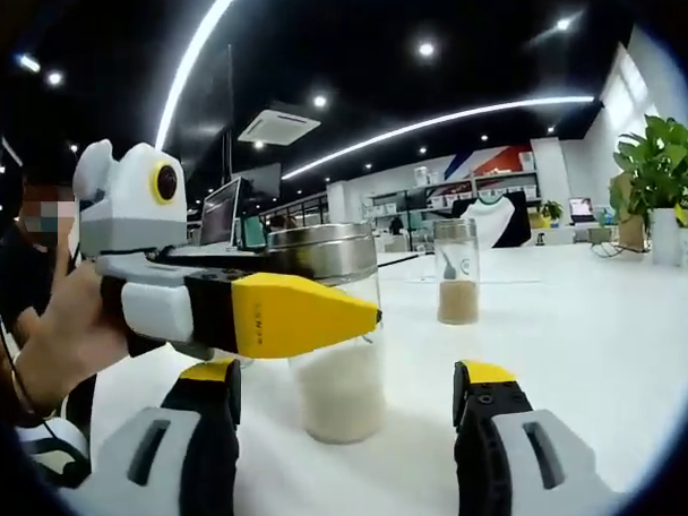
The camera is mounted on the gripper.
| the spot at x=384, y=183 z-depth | 551 centimetres |
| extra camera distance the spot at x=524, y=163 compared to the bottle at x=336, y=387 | 334 centimetres |
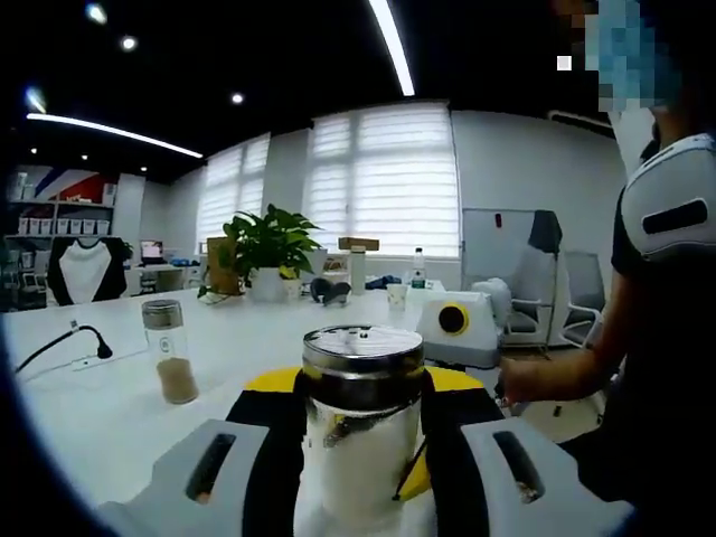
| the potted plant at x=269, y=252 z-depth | 79 centimetres |
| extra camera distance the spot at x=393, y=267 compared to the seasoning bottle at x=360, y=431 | 224 centimetres |
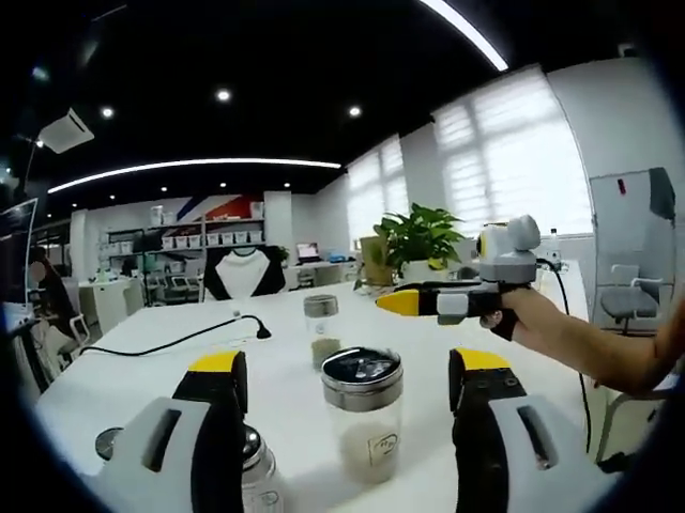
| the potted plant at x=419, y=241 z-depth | 85 centimetres |
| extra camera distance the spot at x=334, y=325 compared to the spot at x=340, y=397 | 22 centimetres |
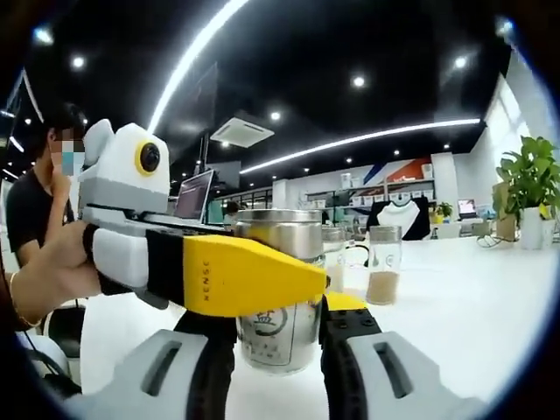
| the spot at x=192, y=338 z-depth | 5 centimetres |
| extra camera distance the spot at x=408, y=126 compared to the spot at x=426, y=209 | 185 centimetres |
